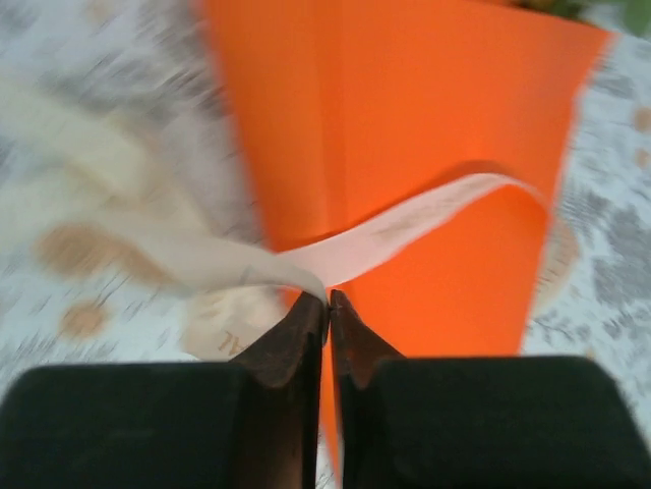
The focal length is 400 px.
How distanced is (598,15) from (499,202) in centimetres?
21.6

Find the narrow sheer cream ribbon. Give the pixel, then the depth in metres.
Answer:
(407, 229), 0.230 metres

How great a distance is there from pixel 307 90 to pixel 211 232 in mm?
104

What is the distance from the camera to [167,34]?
0.744 ft

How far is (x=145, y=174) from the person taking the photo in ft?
0.742

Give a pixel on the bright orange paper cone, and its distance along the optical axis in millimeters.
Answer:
(407, 122), 218 millimeters

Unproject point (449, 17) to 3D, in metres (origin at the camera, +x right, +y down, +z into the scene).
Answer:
(0.073, -0.129, 0.225)

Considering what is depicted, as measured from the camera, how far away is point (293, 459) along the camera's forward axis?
0.203ft

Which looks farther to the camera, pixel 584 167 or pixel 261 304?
pixel 584 167

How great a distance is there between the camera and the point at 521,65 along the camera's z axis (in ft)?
0.876

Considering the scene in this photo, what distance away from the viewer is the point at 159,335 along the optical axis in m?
0.233

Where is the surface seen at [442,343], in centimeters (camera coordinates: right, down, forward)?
(7.9, 6.4, 25.8)

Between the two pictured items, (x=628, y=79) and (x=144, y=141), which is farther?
(x=628, y=79)

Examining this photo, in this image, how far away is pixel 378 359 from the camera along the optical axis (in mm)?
81

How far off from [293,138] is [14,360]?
185 millimetres

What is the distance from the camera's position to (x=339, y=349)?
0.088 m

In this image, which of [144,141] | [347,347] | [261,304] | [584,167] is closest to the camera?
[347,347]

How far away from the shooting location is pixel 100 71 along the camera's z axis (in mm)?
215

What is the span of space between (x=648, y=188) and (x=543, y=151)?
193 mm
